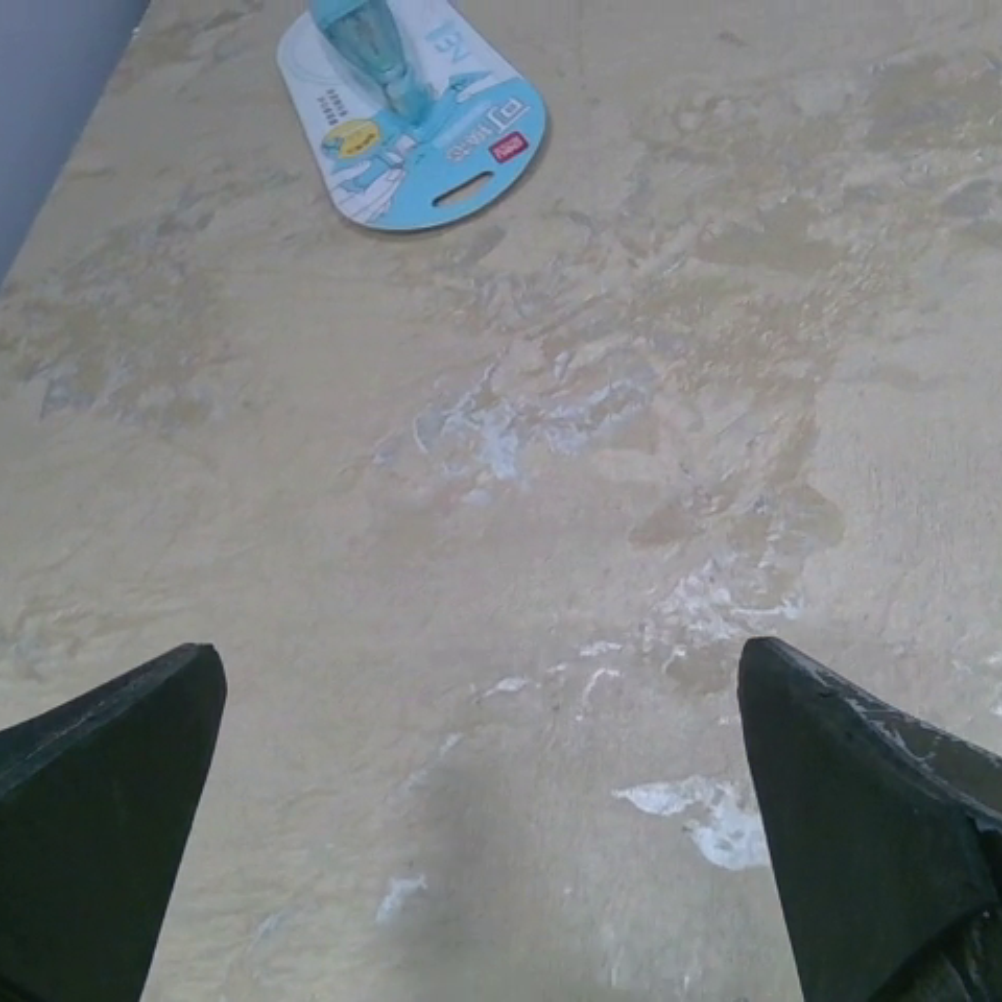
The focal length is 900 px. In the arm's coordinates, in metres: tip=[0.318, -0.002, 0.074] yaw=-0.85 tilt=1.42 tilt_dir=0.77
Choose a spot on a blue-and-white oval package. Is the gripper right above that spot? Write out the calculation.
Blue-and-white oval package: pixel (399, 165)
Where the gripper would land: (567, 765)
Gap right in the picture ≈ -0.052 m
Gap up in the picture ≈ 0.208 m
Picture right, in the arm's axes = (cos(yaw), sin(yaw)) = (cos(-0.85), sin(-0.85)) = (0.660, -0.751)
Picture up, in the arm's axes = (-sin(yaw), cos(yaw)) = (0.751, 0.660)
Move = gap right · picture right + gap up · picture up = -0.052 · (0.660, -0.751) + 0.208 · (0.751, 0.660) = (0.122, 0.176) m
New position = tip + move = (0.318, -0.002) + (0.122, 0.176) = (0.440, 0.174) m
Distance to move = √(0.122² + 0.176²) = 0.214 m
Lined up (within 0.02 m)? 0.214 ≥ 0.02, so no
